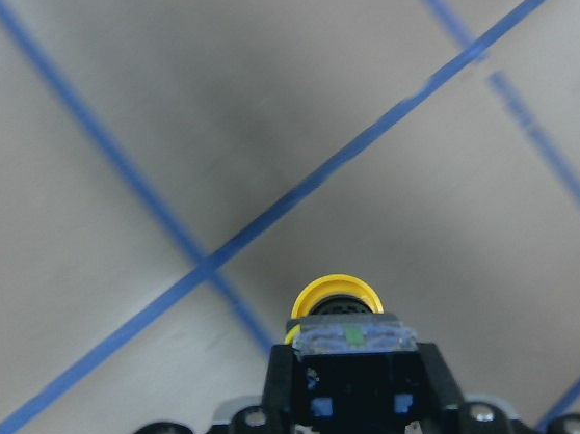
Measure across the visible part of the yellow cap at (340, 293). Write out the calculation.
Real size ~ 3.3 cm
Opposite edges: (297, 297), (375, 291)
Size in pixels = sqrt((375 - 297)**2 + (297 - 291)**2) = 78 px
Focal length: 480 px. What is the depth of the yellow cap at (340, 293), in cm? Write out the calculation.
Depth = focal length * real size / size in pixels = 480 * 3.3 / 78 = 20.3 cm
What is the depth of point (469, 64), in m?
0.355
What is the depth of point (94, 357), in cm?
29.3
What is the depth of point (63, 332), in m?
0.291
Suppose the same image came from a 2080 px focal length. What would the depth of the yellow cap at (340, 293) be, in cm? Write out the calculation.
Depth = focal length * real size / size in pixels = 2080 * 3.3 / 78 = 88.0 cm
